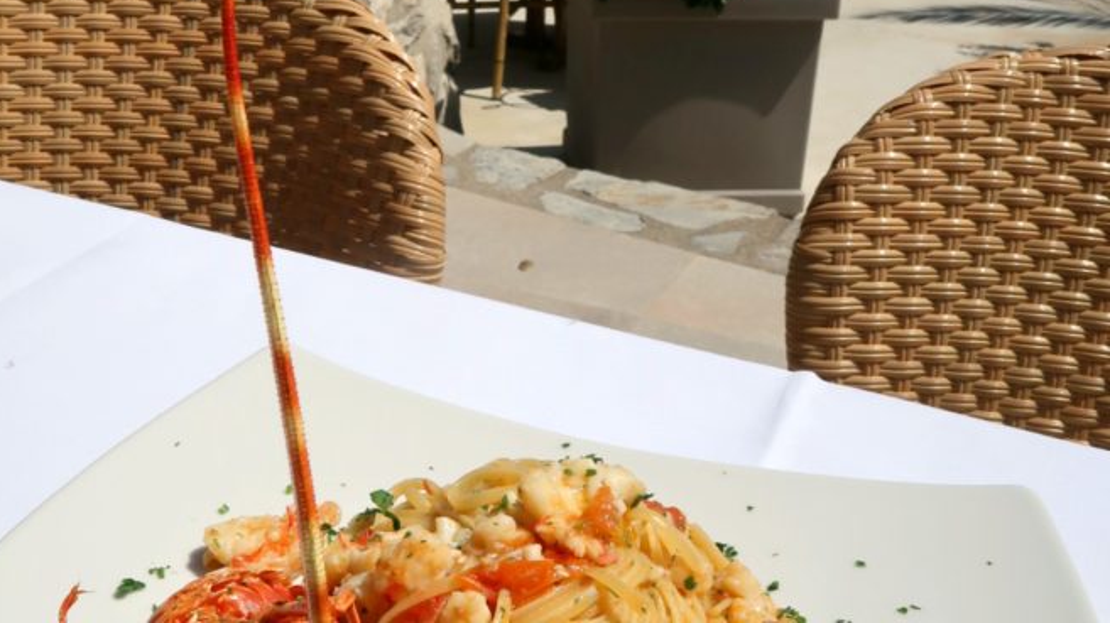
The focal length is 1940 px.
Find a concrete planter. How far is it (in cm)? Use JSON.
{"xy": [698, 88], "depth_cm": 453.3}
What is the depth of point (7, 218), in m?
2.532
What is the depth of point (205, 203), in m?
2.783
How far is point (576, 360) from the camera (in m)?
2.339
